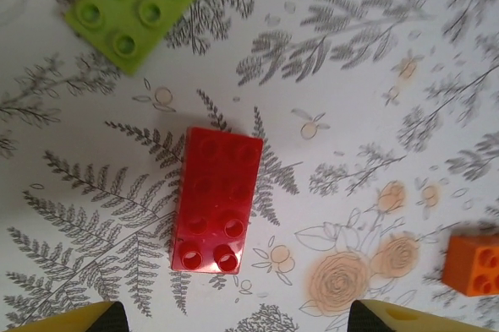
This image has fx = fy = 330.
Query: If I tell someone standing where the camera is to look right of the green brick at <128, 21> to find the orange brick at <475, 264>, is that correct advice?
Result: yes
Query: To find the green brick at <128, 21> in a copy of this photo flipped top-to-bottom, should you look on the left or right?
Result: left
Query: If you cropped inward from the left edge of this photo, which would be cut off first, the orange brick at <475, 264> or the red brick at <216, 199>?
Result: the red brick
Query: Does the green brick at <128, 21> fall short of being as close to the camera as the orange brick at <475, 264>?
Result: no
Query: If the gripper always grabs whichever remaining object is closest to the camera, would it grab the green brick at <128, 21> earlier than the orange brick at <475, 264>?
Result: yes
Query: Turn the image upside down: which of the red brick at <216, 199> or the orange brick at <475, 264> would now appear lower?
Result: the red brick
